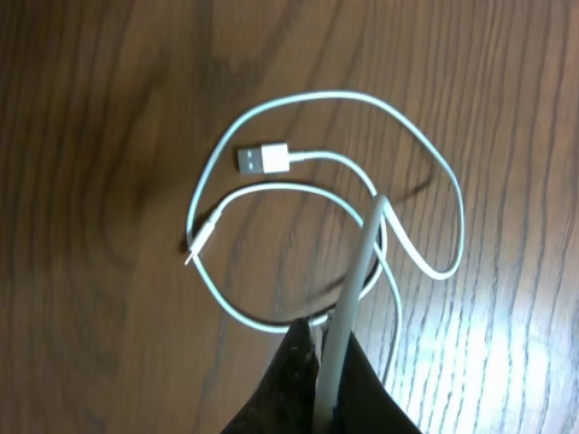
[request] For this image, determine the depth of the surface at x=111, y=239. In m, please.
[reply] approx. 0.211 meters
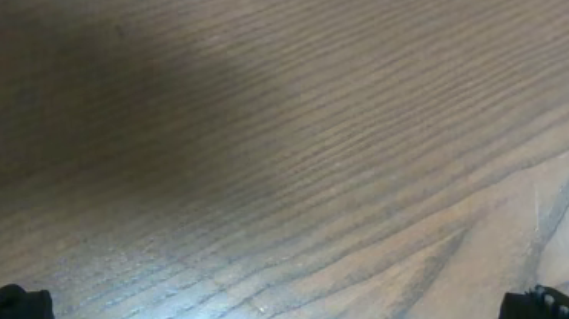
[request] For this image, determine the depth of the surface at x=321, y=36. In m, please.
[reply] approx. 0.228 meters
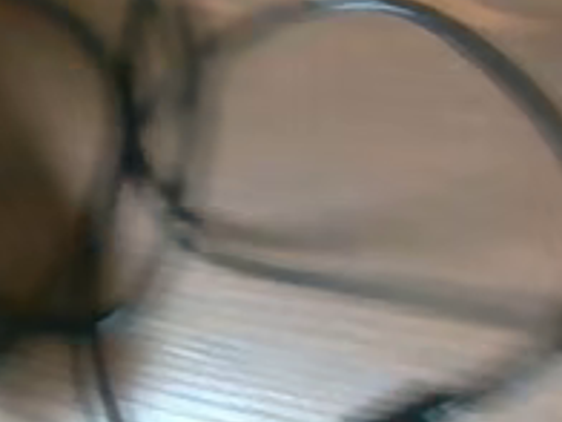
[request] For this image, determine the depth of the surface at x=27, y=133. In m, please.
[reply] approx. 0.328 meters
